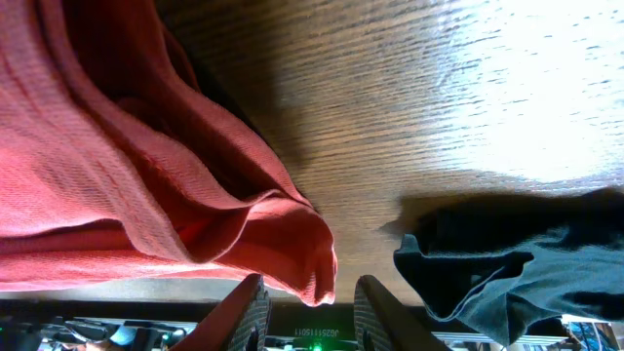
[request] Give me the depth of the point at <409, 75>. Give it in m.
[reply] ~0.067 m
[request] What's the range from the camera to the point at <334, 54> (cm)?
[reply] ~6.4 cm
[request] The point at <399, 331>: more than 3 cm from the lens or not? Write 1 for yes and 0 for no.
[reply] 1
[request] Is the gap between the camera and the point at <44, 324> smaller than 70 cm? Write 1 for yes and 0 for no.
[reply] 1
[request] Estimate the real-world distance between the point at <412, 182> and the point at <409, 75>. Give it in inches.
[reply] ~1.8 in
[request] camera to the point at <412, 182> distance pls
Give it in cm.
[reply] ~10.3 cm
